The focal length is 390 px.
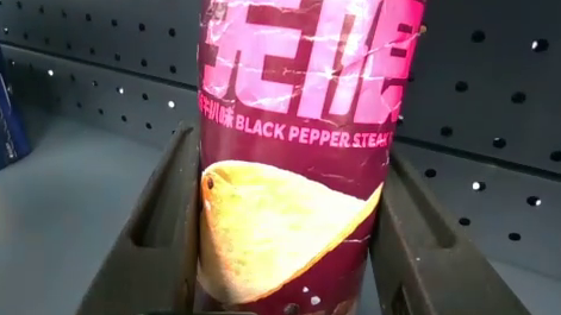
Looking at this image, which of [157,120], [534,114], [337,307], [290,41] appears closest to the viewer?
[290,41]

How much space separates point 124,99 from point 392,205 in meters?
0.250

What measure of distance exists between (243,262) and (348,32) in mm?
55

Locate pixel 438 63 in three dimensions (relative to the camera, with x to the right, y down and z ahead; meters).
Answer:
(0.078, -0.047, 0.196)

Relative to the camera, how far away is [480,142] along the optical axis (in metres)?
0.207

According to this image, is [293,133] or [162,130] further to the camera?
[162,130]

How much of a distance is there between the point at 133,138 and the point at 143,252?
0.251 meters

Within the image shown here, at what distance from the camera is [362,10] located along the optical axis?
0.073 meters

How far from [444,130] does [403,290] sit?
150 mm

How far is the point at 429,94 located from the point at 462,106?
0.055 feet

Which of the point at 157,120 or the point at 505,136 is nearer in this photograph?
the point at 505,136

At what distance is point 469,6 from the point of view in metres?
0.179

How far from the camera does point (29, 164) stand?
273 mm

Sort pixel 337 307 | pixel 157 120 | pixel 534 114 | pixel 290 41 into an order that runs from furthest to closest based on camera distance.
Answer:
pixel 157 120, pixel 534 114, pixel 337 307, pixel 290 41

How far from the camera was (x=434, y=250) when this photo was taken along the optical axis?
0.277 ft

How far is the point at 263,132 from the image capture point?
0.081 metres

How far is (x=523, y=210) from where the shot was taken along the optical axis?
0.216m

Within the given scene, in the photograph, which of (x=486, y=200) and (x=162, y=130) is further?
(x=162, y=130)

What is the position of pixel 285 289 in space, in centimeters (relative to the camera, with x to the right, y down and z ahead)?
(0.1, 3.1, 9.2)

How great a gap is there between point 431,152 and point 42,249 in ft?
0.753

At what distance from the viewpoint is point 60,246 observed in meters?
0.224

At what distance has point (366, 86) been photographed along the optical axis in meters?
0.080

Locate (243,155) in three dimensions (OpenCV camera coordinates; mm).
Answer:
(-8, -1, 85)
